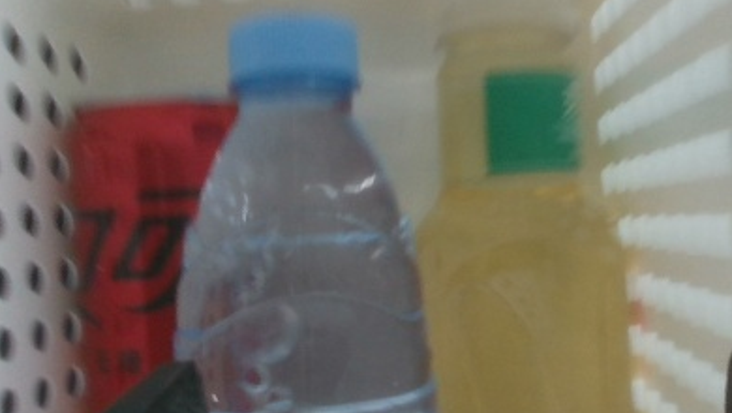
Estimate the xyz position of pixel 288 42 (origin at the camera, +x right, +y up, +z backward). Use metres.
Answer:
(-0.018, 0.037, -0.196)

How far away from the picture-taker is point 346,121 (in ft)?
0.670

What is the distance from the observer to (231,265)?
191 millimetres

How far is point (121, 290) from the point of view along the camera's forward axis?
0.264m

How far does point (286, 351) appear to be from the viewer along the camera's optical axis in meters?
0.184

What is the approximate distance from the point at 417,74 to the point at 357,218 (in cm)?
10.2

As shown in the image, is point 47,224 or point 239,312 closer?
point 239,312

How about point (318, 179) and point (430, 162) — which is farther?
point (430, 162)

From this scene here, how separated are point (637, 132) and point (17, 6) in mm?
183

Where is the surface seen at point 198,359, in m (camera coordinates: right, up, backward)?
(-0.036, -0.033, -0.190)

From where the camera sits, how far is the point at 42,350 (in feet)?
0.815

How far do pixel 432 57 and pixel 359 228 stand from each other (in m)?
0.107

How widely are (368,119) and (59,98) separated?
9.3 centimetres

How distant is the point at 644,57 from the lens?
249 mm

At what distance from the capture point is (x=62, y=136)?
0.266 metres

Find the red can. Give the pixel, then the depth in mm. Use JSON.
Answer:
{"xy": [128, 267], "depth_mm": 264}

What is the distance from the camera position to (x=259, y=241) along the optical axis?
19.0 centimetres

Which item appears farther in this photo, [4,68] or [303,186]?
[4,68]
